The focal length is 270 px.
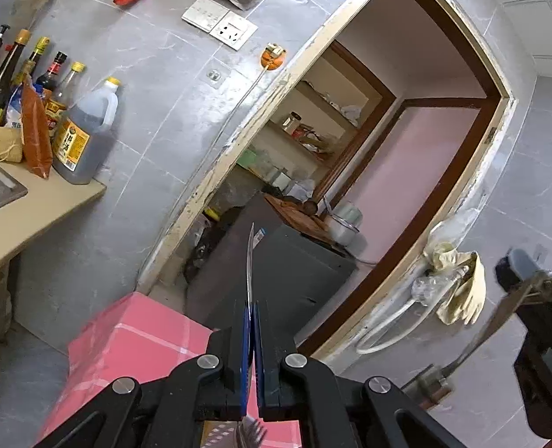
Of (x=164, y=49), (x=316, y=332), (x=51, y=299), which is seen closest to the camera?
(x=164, y=49)

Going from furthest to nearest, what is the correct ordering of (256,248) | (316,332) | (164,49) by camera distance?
(256,248)
(316,332)
(164,49)

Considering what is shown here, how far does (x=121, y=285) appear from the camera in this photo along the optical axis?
69.2 cm

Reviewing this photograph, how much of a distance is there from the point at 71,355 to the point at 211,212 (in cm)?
155.2

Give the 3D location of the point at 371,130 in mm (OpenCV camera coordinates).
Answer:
(739, -718, 1903)

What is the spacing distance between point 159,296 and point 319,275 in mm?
969

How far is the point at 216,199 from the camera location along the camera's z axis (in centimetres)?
192.1

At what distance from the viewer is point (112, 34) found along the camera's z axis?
1.506ft

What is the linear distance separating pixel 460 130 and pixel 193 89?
1.329 meters

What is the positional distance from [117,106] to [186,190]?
282 millimetres

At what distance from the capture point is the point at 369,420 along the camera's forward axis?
2.25 inches

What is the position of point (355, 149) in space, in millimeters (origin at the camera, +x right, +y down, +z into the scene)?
(600, -556, 1929)

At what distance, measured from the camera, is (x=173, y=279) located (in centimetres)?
164.5

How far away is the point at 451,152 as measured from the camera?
1.145 m

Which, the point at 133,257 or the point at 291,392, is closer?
the point at 291,392

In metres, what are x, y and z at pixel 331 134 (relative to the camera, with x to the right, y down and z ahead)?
(0.446, -0.716, 2.055)

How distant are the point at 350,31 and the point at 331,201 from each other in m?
1.329

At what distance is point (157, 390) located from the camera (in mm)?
63

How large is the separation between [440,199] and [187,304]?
1.429 metres

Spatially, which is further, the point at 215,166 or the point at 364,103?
the point at 364,103

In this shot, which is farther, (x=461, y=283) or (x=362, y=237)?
(x=362, y=237)

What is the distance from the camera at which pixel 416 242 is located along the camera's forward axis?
888 mm

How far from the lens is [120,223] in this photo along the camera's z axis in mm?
632
